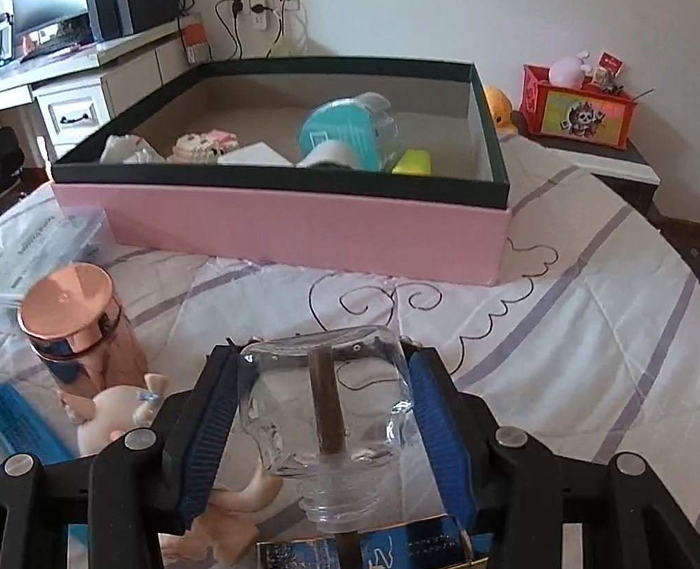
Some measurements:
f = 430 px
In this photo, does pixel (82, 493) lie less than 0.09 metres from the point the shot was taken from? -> Yes.
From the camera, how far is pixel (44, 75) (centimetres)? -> About 87 centimetres.
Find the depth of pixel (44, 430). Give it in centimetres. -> About 14 centimetres.
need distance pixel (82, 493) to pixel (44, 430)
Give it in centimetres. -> About 11 centimetres.
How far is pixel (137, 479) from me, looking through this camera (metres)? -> About 0.06 metres.
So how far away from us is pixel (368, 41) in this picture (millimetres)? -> About 1199 millimetres.
